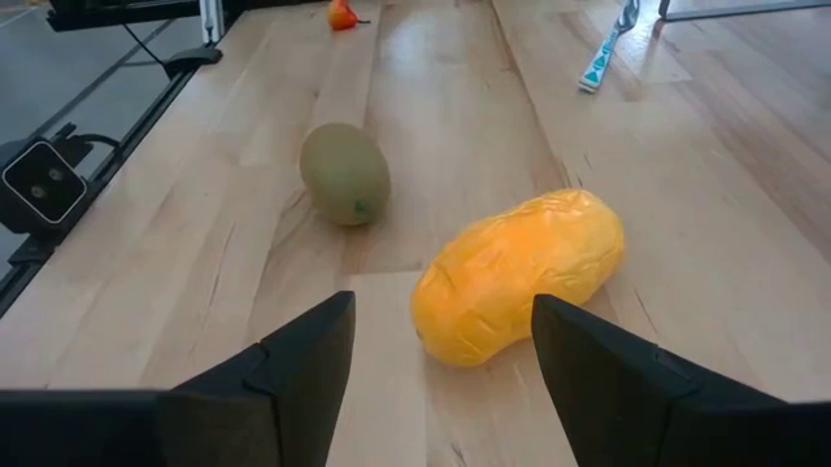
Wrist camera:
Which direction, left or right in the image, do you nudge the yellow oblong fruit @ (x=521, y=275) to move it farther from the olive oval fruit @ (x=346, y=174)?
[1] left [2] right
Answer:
2
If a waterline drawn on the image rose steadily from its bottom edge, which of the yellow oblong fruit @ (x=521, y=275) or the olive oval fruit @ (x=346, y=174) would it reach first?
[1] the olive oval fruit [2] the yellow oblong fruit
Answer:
2
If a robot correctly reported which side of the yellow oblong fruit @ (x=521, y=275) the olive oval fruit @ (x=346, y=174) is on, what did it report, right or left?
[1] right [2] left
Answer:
2
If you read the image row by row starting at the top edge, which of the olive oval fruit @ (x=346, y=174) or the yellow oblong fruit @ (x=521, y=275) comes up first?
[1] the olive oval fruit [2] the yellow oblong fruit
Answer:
1
